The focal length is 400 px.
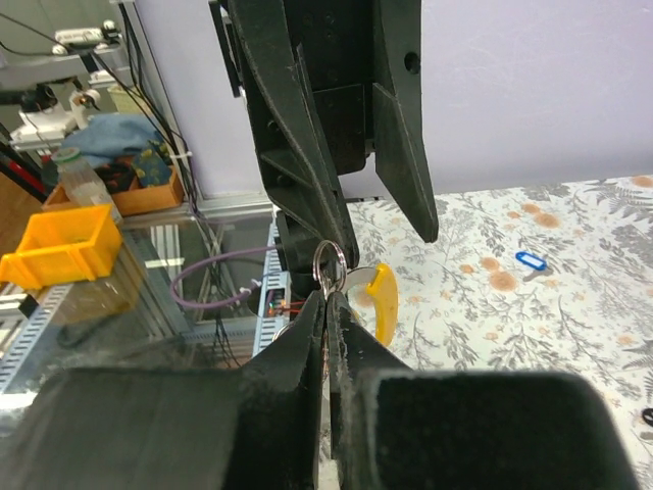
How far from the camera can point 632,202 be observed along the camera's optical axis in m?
0.703

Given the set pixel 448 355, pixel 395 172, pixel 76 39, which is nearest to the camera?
pixel 395 172

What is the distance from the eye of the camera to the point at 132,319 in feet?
2.002

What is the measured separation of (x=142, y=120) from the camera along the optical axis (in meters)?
0.940

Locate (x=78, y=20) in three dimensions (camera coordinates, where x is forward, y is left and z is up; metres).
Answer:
(1.915, 1.223, 1.109)

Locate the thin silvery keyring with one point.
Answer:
(329,261)

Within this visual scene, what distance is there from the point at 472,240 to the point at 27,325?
0.724 meters

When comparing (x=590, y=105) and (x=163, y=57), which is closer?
(x=163, y=57)

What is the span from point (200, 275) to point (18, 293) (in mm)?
295

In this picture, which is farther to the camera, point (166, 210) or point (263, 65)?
point (166, 210)

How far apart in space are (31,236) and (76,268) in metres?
0.137

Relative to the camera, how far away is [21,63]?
0.619m

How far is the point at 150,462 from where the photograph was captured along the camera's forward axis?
30mm

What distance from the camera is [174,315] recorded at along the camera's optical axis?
0.608 metres

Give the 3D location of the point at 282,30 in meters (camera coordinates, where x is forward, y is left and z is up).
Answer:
(0.163, 0.020, 0.090)

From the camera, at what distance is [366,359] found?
0.084 m

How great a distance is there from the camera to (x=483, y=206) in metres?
0.737

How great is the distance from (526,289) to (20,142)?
135.2 cm
